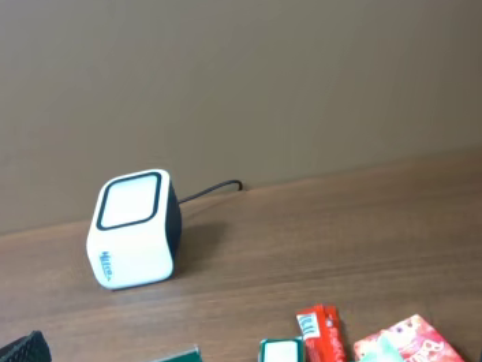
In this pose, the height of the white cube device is 3 inches.
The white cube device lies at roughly 18 inches from the camera.
